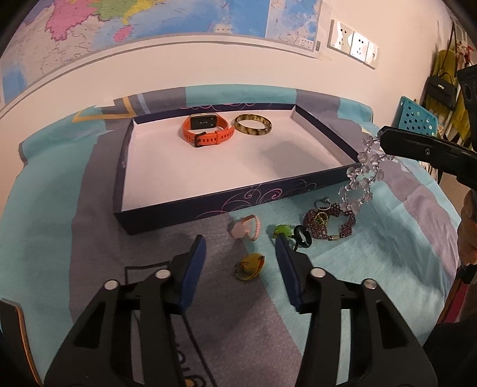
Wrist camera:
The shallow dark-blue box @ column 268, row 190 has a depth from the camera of 6.5 in.
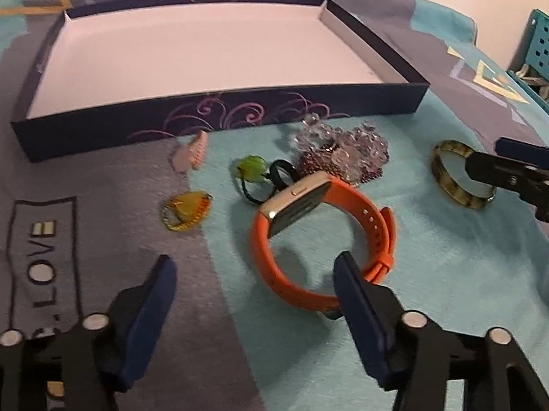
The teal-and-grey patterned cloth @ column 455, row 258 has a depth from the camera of 6.0 in.
